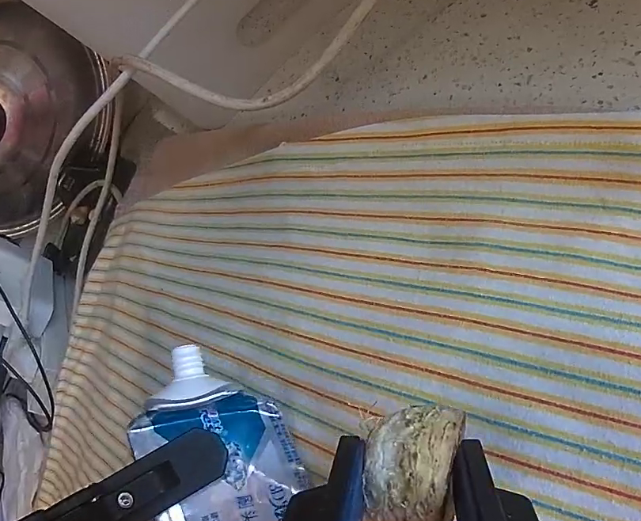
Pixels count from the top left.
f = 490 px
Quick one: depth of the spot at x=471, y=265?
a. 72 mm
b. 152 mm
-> b.
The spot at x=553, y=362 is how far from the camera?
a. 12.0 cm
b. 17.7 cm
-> a.
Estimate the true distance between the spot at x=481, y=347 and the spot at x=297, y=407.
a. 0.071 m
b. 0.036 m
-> a.
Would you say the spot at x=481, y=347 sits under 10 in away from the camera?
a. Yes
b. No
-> a.
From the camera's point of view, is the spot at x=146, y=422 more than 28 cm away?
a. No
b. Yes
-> a.
